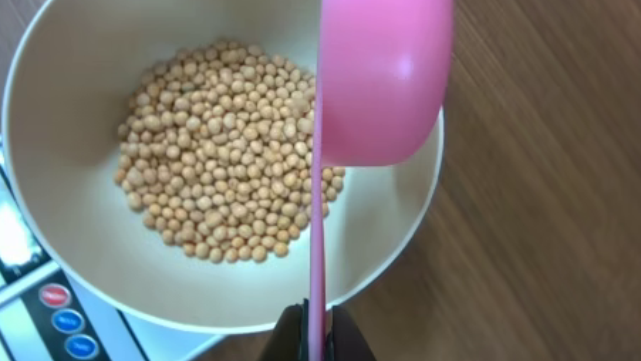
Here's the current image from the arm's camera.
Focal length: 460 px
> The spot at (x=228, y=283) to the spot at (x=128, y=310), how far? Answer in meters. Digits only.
0.056
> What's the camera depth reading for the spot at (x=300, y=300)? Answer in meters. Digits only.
0.182
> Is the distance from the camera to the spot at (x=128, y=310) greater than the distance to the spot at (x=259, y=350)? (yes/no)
No
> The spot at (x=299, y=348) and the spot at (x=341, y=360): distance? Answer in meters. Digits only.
0.008
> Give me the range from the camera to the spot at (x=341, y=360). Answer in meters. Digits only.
0.071
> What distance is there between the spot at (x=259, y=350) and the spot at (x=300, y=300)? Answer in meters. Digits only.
0.092
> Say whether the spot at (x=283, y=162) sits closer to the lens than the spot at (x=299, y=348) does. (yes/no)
No
